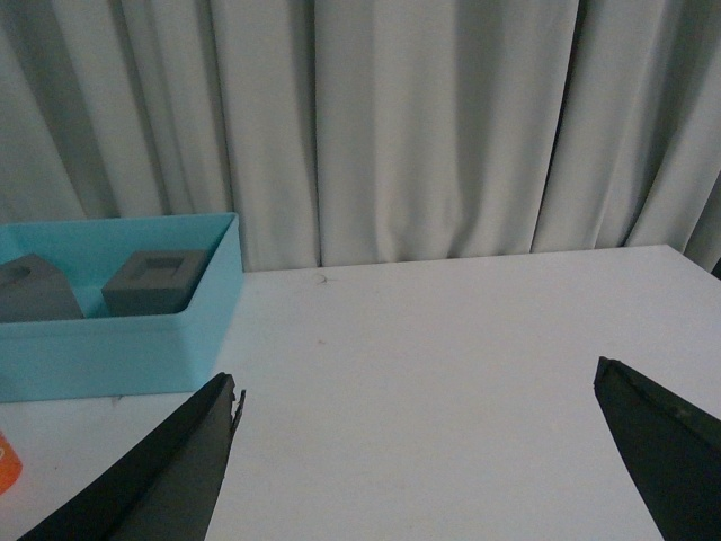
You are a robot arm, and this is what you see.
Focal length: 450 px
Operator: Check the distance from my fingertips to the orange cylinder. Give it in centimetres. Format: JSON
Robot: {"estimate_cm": 42.6}
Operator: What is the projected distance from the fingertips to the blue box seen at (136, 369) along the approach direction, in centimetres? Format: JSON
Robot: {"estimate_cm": 25.8}
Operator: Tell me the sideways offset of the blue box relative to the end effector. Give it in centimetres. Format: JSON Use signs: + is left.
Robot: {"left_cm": 23.0}
